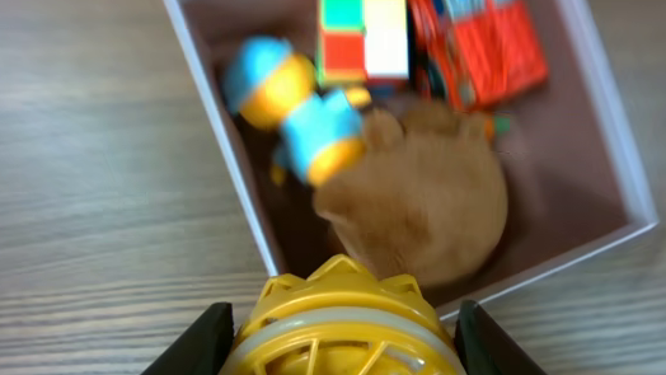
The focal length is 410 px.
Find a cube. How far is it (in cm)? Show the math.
Location: (362, 54)
Opposite edges: (319, 34), (406, 34)
Apparent size = 406 − 319 = 87 px
Physical size ≈ 5.0 cm
Distance from the camera = focal length × physical size / apparent size = 410 × 5.0 / 87 = 23.6 cm
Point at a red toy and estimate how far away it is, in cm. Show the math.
Location: (475, 36)
Opposite edges: (418, 48), (526, 9)
Apparent size = √((526 − 418)² + (48 − 9)²) = 115 px
Physical size ≈ 6.8 cm
Distance from the camera = focal length × physical size / apparent size = 410 × 6.8 / 115 = 24.2 cm
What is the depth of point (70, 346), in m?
0.26
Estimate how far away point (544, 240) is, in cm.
29.7
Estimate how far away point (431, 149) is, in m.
0.22
